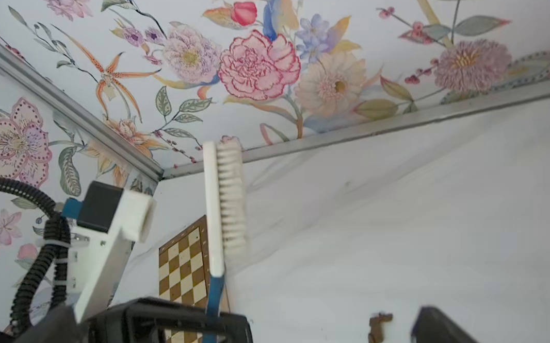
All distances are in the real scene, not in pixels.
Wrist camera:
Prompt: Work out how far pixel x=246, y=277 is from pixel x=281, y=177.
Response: About 171 millimetres apart.

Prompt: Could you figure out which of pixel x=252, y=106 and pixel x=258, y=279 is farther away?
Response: Pixel x=252, y=106, I'd say.

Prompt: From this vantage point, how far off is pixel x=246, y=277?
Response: Estimated at 569 millimetres.

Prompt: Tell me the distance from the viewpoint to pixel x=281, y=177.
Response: The camera is 635 millimetres from pixel x=281, y=177.

